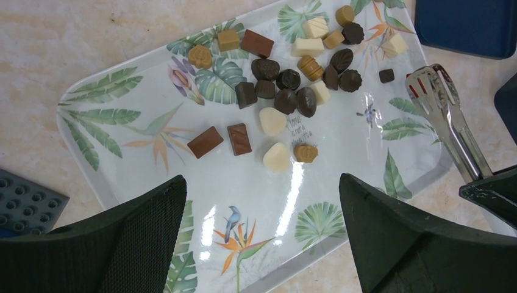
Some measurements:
Would a gripper entering from the right border of the photo reach the grey studded baseplate at column 33, row 204 sooner than one entering from the left border? no
The grey studded baseplate at column 33, row 204 lands on which side, left or right, if the image is flipped side-to-side? right
